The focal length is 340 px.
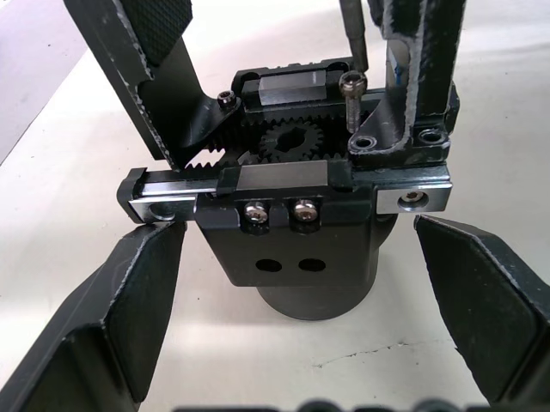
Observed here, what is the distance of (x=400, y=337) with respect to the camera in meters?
0.102

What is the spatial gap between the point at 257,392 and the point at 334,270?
0.163 ft

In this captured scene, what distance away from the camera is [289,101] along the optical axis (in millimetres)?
93

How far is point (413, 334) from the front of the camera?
10.1 centimetres

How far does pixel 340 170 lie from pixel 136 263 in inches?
1.83

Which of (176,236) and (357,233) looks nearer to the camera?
(357,233)

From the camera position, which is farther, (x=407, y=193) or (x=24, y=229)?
(x=24, y=229)

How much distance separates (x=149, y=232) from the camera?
0.272ft

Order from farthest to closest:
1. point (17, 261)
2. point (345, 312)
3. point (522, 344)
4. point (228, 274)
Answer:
point (17, 261) → point (345, 312) → point (228, 274) → point (522, 344)

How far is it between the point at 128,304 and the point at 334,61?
0.077 metres

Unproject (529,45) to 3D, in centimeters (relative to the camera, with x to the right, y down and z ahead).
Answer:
(13.3, -8.5, 17.5)

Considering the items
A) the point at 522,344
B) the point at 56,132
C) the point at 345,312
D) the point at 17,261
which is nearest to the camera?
the point at 522,344

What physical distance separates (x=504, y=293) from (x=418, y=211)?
22 mm

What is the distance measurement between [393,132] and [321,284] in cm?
3.9

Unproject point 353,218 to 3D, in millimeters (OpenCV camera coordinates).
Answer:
(15, 2, 64)

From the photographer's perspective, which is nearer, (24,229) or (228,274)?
(228,274)

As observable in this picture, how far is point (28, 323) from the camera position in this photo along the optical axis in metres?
0.133

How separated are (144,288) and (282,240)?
31 mm

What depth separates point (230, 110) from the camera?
9.1 centimetres

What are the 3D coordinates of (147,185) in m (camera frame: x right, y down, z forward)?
(-0.032, -0.006, 0.085)

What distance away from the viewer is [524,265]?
0.219ft

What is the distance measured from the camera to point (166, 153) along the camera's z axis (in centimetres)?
7.6

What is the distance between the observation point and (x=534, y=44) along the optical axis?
0.175 meters
